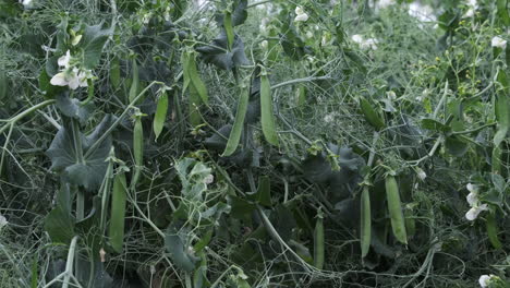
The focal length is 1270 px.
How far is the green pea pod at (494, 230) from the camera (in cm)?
152.3
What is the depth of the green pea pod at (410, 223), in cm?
150.6
